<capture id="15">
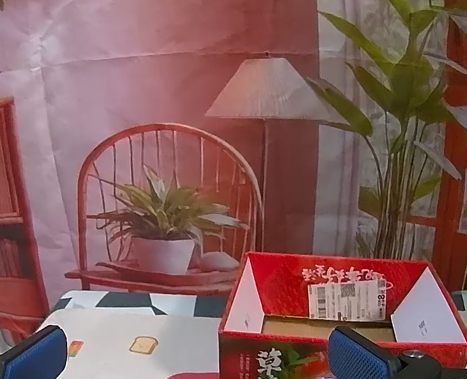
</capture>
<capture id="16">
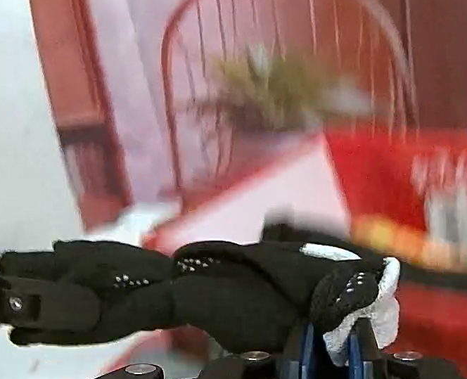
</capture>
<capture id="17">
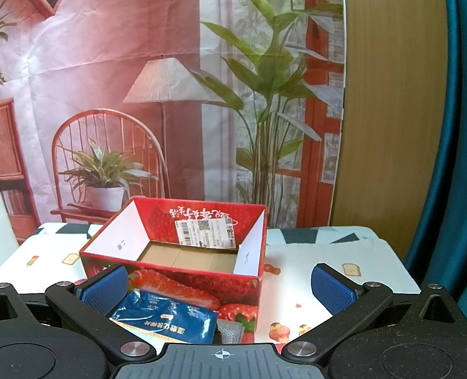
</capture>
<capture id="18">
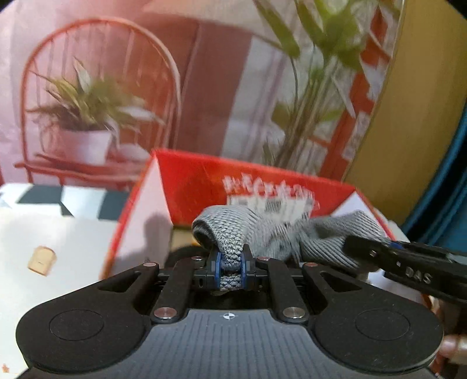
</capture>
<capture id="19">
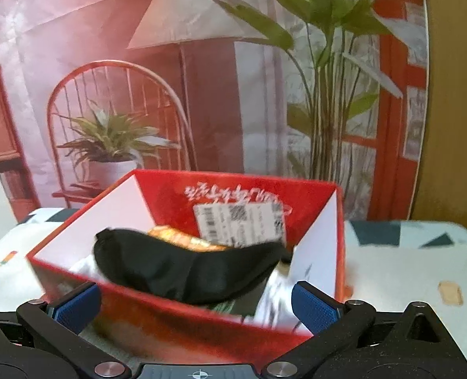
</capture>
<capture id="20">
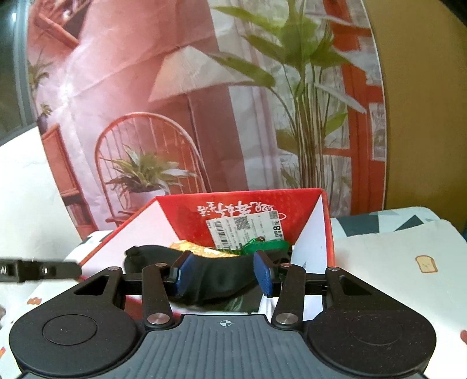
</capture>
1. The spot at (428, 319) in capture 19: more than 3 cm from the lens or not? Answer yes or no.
Yes.
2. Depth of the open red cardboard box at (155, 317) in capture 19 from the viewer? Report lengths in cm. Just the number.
20.6
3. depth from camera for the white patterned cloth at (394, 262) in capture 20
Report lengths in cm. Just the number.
27.5
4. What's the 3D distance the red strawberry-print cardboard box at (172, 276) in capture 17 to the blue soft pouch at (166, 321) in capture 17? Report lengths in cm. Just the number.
7.3
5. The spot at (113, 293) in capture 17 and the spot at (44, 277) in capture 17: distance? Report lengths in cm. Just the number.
59.4
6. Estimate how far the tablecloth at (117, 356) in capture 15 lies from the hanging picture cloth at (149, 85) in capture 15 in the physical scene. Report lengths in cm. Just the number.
52.2
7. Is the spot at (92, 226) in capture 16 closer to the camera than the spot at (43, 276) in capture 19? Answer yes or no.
No.
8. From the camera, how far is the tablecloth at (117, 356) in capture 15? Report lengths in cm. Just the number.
58.4
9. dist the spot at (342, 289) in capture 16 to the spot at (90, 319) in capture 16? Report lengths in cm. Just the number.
9.4
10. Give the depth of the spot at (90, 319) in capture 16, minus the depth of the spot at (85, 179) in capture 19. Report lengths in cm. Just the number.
-55.5
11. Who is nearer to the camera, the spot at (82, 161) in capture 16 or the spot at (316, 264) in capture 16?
spot at (316, 264) in capture 16
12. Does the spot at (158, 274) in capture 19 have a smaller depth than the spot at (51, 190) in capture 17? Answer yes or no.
Yes.
